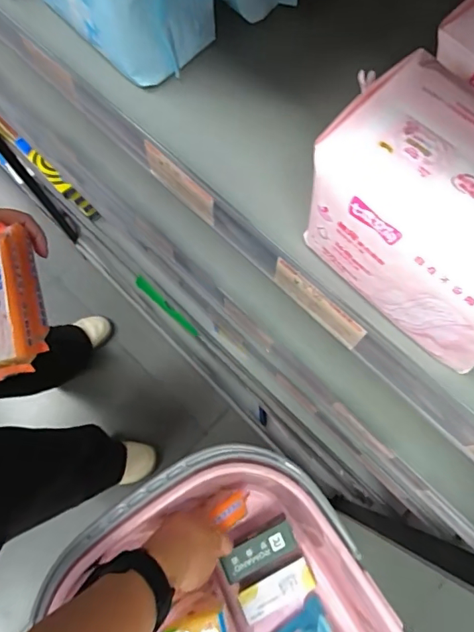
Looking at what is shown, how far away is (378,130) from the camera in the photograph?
16.1 centimetres

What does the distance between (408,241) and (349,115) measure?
0.053 metres

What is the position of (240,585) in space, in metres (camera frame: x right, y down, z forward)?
(0.006, 0.341, 0.655)

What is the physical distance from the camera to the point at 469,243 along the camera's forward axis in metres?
0.152

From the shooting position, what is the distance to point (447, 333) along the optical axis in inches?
7.14

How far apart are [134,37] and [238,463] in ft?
1.334

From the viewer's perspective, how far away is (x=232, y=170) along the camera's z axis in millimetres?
256

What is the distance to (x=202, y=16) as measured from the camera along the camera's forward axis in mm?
264

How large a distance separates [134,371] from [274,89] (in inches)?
41.04

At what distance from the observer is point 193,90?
0.911 feet

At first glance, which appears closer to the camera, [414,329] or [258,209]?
[414,329]

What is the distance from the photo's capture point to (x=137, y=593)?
0.414 meters

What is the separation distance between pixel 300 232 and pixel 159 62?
134 millimetres

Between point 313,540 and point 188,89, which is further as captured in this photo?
point 313,540

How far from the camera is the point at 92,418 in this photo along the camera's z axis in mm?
1213

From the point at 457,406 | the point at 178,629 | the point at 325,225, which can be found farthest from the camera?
the point at 178,629

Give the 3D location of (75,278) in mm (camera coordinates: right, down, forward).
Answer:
(-448, -116, 1303)

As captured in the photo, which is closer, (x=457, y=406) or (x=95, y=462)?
(x=457, y=406)

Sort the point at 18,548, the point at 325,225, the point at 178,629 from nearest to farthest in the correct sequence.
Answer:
1. the point at 325,225
2. the point at 178,629
3. the point at 18,548

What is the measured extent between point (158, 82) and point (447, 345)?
22.0cm

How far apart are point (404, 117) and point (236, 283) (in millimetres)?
269

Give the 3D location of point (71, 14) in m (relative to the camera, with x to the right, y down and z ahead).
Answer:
(-0.100, -0.183, 0.260)

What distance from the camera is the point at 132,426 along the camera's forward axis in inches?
47.64
